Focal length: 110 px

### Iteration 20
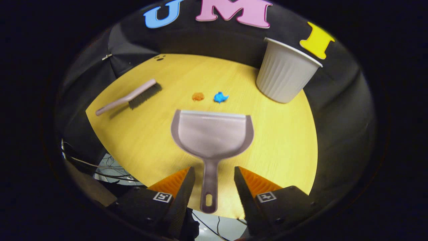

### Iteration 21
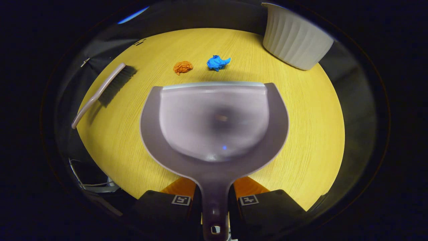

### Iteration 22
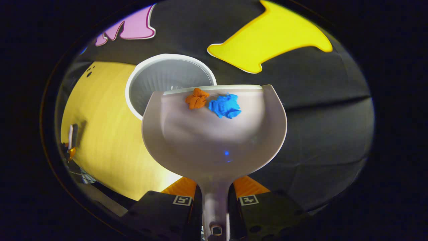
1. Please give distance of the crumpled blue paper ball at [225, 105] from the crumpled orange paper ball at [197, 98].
4.6 centimetres
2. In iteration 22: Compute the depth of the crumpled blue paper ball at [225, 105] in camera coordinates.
15.9 centimetres
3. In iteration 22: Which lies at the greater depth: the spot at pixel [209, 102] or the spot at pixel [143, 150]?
the spot at pixel [143, 150]
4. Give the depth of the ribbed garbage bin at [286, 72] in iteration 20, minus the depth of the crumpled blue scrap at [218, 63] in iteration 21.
5.8 centimetres
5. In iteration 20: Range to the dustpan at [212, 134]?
26.1 centimetres
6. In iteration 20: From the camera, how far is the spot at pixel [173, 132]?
23.9 centimetres
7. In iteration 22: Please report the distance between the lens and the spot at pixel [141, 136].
32.8 centimetres
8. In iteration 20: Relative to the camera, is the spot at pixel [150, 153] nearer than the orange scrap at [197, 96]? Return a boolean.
true
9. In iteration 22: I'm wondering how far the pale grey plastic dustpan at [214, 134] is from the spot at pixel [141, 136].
32.3 centimetres
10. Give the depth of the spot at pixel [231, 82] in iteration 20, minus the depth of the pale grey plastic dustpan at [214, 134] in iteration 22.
24.6 centimetres
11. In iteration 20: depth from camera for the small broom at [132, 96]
24.8 centimetres
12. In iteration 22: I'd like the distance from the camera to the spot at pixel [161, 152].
13.0 centimetres
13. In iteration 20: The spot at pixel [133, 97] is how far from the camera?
25.5 centimetres
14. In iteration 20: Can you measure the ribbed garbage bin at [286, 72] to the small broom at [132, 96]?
47.4 centimetres
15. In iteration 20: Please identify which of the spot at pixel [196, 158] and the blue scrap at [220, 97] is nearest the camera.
the spot at pixel [196, 158]
